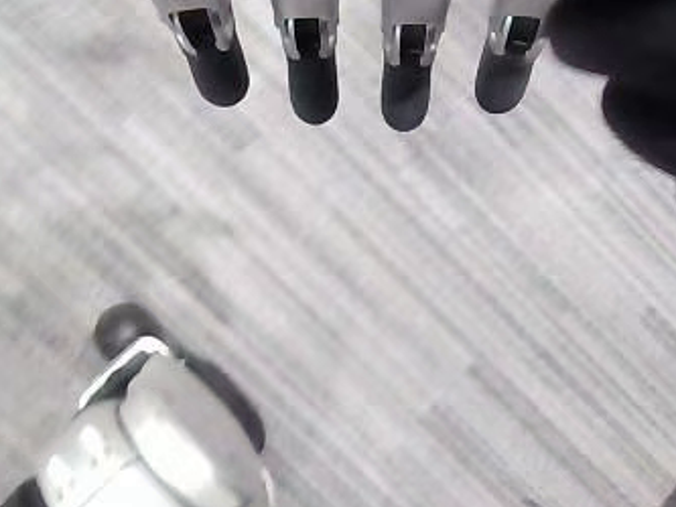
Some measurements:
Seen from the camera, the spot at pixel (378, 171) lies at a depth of 61.3cm.
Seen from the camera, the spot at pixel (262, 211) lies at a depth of 59.2cm.
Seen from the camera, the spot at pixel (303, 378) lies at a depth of 58.1cm.
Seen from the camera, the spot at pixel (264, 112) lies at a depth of 60.2cm.
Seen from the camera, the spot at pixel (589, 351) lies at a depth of 62.2cm.
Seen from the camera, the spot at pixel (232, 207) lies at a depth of 58.8cm.
